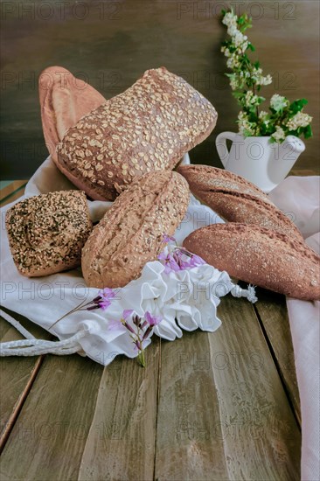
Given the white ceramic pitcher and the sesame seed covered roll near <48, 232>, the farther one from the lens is the white ceramic pitcher.
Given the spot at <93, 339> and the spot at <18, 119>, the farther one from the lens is the spot at <18, 119>.
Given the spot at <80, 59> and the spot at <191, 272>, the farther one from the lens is the spot at <80, 59>.
